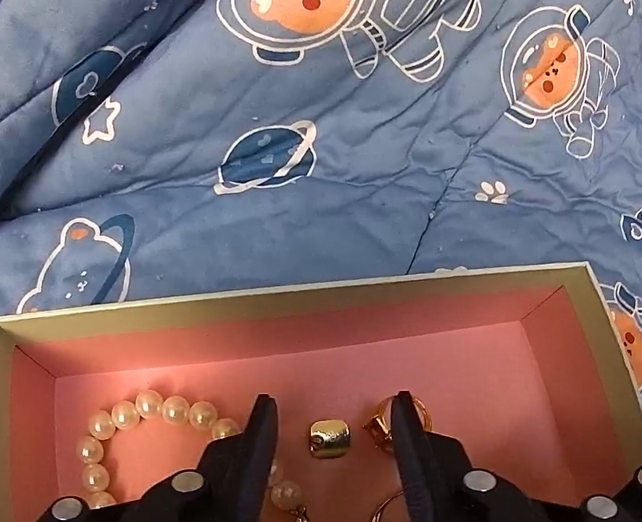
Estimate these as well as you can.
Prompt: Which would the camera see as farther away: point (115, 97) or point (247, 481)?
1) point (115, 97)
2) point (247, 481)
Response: 1

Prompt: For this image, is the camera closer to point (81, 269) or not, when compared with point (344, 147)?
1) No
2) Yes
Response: 2

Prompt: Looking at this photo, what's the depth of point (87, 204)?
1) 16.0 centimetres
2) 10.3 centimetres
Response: 1

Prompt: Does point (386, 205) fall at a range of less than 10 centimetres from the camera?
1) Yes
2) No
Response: 2

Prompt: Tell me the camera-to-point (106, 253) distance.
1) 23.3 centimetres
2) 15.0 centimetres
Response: 2

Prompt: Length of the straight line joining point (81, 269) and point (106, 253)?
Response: 1.2 centimetres

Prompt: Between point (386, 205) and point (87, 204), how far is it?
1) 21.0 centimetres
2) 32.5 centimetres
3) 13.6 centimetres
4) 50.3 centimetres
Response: 3

